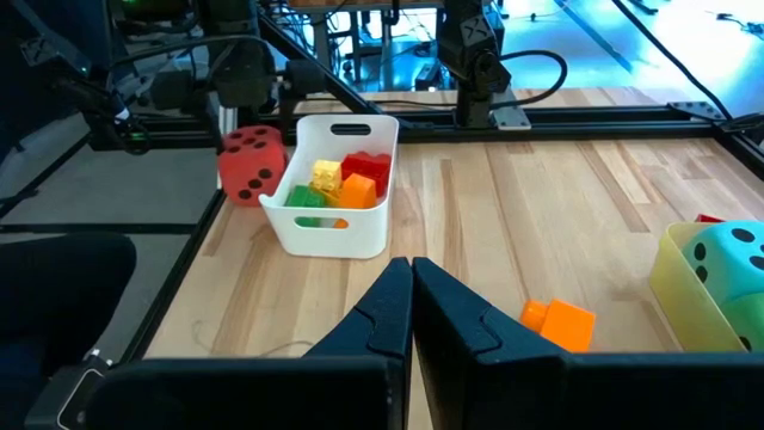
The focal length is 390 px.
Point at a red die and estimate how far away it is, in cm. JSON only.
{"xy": [253, 159], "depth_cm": 46.5}
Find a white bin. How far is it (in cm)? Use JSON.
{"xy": [359, 240], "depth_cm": 41.8}
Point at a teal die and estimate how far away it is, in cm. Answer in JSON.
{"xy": [722, 252], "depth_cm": 32.6}
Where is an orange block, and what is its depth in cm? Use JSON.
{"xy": [561, 321], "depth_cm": 33.5}
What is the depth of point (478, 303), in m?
0.08
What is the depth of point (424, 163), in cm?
57.7
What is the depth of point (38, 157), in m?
2.29
